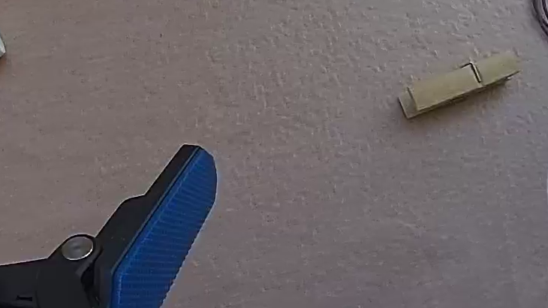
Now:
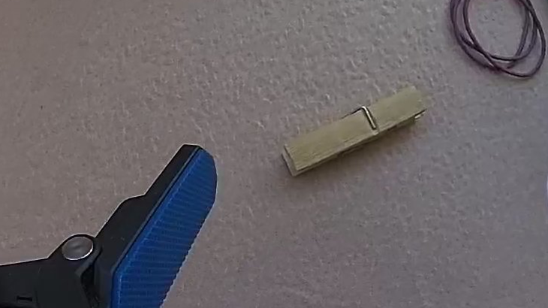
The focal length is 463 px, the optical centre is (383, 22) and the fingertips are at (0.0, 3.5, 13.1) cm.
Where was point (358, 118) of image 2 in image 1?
[466, 72]
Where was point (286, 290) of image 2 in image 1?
[396, 221]
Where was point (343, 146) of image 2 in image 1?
[454, 95]
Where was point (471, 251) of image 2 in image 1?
[546, 199]
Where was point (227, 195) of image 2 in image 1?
[348, 130]
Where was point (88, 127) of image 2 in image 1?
[213, 58]
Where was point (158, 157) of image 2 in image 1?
[285, 92]
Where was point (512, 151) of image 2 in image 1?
out of view
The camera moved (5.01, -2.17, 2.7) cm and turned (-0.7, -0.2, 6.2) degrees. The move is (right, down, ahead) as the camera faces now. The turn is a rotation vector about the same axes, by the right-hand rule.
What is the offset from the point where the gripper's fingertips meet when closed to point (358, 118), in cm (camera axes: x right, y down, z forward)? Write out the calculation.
Same point in image 1: (466, 72)
Lens distortion: small
Without the rotation = (466, 72) rotated by (0.7, 0.2, -6.2) degrees = (472, 57)
Disparity in x = 472 - 358 = 114 px
Pixels from centre = 472 - 383 = 89 px
Depth = (focal length · move right - pixels from centre · move ahead) / disparity = (463 · 5.01 - 89 · 2.7) / 114 = (2319.63 - 240.3) / 114 = 2079.33 / 114 = 18.2 cm
Right of the camera = (x - centre x) · depth / focal length = (358 - 383) · 18.2 / 463 = -1.0 cm
Down from the camera = (y - centre y) · depth / focal length = (118 - 22) · 18.2 / 463 = 3.8 cm
Offset = (right, down, depth) - fingertips = (-1.0, 3.8, 18.2) - (0.0, 3.5, 13.1) = (-1.0, 0.3, 5.1) cm
Between the fingers? no
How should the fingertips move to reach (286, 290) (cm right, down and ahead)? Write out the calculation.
Same point in image 1: (396, 221)
Lens distortion: too large to triangulate
Estimated depth ≈ 14.7 cm
Right of the camera ≈ -3.6 cm
Down from the camera ≈ 9.8 cm
Offset = (right, down, depth) - fingertips = (-3.6, 9.8, 14.7) - (0.0, 3.5, 13.1) = (-3.6, 6.3, 1.6) cm
Between the fingers? no
